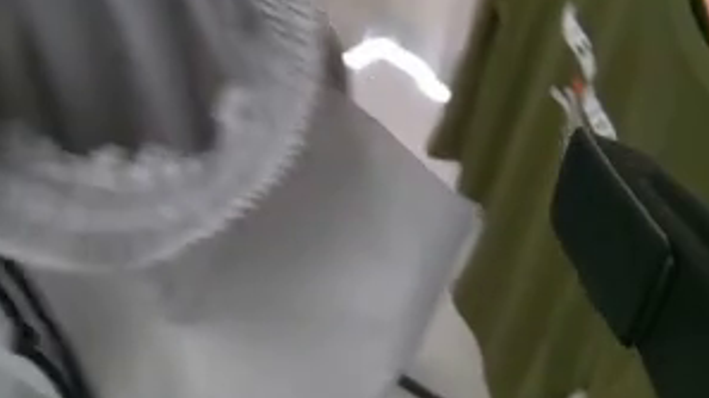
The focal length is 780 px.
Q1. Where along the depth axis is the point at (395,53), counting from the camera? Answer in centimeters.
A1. Its depth is about 158.8 cm.

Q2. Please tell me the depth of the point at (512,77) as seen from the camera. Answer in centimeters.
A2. It's roughly 61.0 cm from the lens.

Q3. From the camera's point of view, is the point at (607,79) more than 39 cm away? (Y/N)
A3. Y

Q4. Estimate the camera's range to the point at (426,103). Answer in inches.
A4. Its depth is about 60.6 in.

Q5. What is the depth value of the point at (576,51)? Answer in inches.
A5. Maybe 20.4 in.

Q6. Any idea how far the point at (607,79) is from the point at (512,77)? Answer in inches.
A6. It's about 4.6 in.

